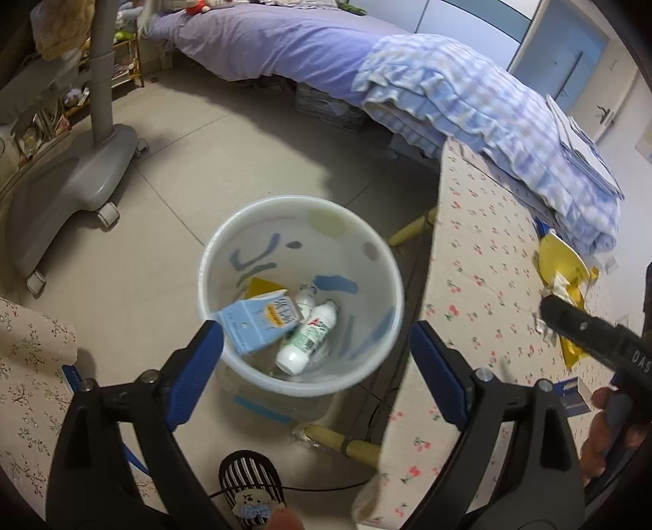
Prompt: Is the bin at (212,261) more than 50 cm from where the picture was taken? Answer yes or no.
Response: No

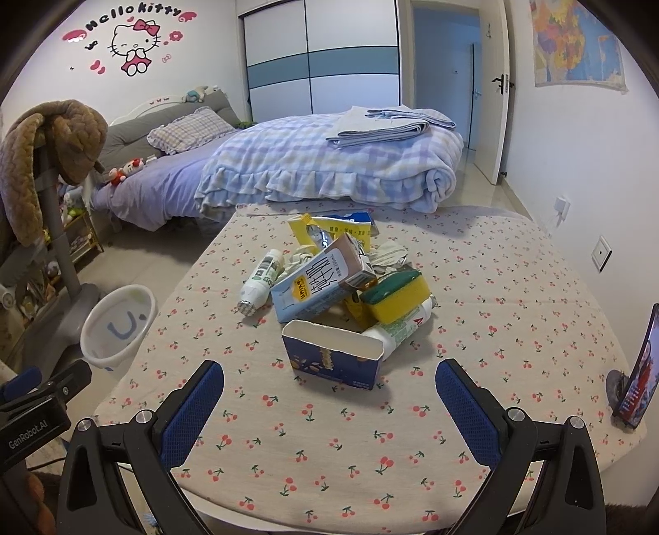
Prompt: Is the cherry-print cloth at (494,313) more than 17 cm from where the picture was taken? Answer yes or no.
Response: Yes

